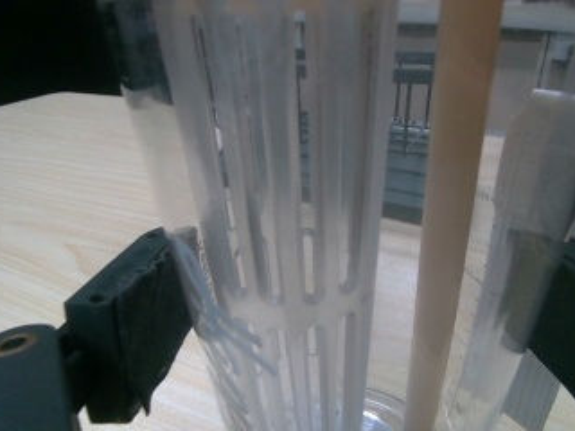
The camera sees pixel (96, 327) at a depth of 66 mm.
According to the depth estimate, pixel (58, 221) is 301 mm from the camera.
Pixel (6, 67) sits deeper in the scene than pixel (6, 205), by 798 mm.
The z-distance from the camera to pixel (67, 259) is 257 mm.
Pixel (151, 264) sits 78 mm from the camera.
